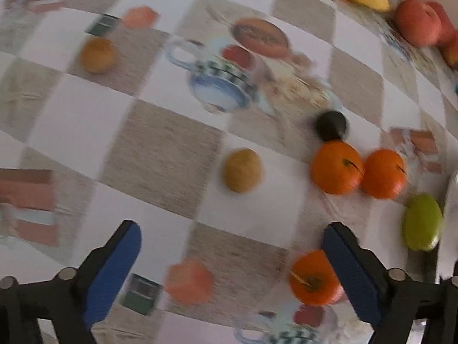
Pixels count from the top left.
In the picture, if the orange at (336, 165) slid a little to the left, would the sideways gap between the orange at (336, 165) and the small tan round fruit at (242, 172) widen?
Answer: no
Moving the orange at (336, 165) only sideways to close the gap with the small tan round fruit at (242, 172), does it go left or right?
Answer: left
